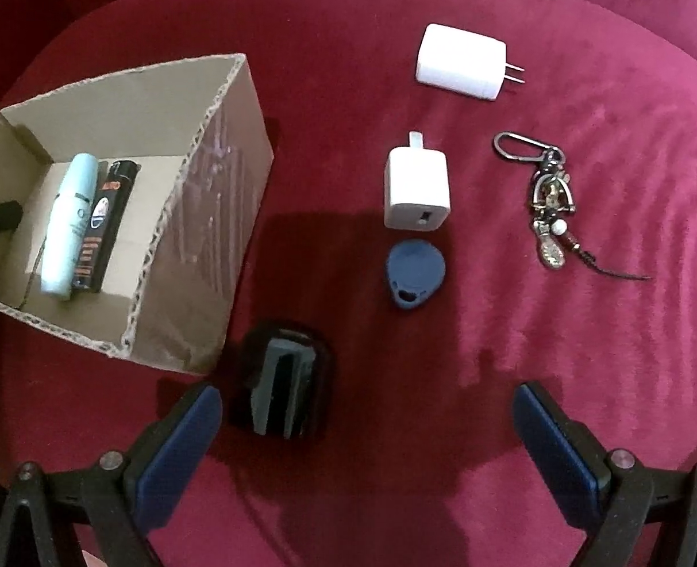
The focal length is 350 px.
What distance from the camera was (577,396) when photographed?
139 mm

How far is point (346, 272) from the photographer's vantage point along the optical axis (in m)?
0.160

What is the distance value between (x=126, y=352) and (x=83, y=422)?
0.119 m

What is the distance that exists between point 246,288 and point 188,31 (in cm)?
24.8

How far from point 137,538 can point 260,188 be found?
0.154 m

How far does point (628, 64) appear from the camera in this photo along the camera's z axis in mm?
202

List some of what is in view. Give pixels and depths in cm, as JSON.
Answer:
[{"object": "pale bottle", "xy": [68, 227], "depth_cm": 14.7}, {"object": "black case", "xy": [284, 383], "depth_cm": 11.8}, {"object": "blue fob", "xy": [414, 270], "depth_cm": 15.5}, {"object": "keychain", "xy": [551, 204], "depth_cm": 16.2}, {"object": "red seat", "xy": [548, 372], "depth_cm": 14.3}, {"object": "black lighter", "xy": [103, 227], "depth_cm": 15.7}]

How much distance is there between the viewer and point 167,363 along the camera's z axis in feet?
0.325

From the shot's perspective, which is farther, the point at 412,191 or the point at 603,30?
the point at 603,30

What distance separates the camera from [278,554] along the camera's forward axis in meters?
0.125

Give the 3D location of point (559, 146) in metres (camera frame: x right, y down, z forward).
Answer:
(0.128, -0.084, 0.176)

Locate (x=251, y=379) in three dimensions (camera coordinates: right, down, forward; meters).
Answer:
(-0.035, 0.034, 0.119)

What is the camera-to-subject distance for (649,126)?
181mm

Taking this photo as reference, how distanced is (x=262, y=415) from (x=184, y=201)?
76 millimetres

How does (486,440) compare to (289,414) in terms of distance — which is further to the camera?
(486,440)

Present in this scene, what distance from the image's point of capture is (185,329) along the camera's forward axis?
10.9 centimetres

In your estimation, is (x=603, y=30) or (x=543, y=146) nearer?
(x=543, y=146)

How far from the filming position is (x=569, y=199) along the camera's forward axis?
0.521 ft
